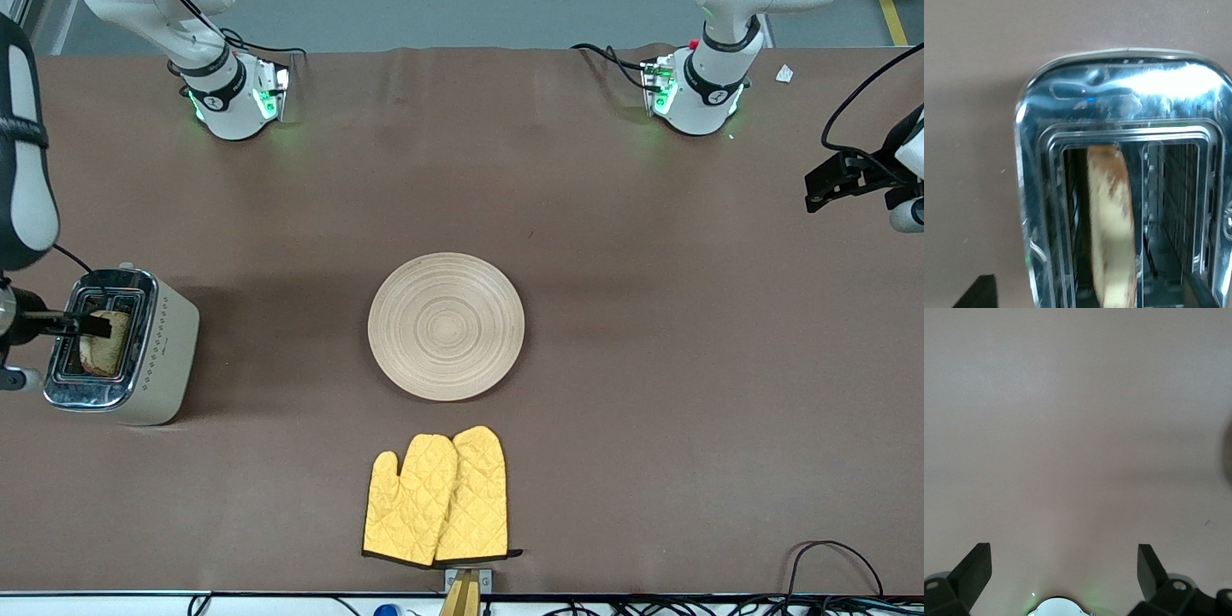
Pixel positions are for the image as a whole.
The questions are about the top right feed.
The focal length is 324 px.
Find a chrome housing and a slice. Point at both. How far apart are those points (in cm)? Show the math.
Chrome housing: pixel (1128, 109), depth ≈ 19.5 cm
Slice: pixel (1112, 228), depth ≈ 19.3 cm
Offset in the image plane ≈ 7.2 cm
Depth offset = 19.5 - 19.3 = 0.2 cm
Distance = √(offset in the image plane² + depth offset²) = √(7.2² + 0.2²) = 7.2 cm
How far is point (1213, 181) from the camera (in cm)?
21.9
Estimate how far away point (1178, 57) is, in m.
0.195
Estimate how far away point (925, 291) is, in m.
0.432
